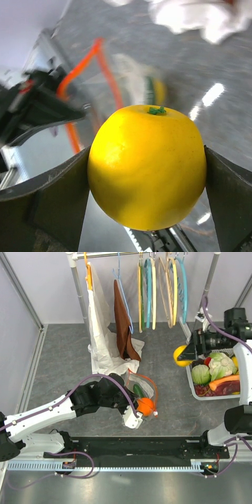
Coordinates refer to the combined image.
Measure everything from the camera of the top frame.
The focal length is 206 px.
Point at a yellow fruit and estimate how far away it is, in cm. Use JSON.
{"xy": [147, 168], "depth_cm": 10.2}
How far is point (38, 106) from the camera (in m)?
0.311
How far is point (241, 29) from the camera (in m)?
0.395
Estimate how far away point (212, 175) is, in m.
0.125
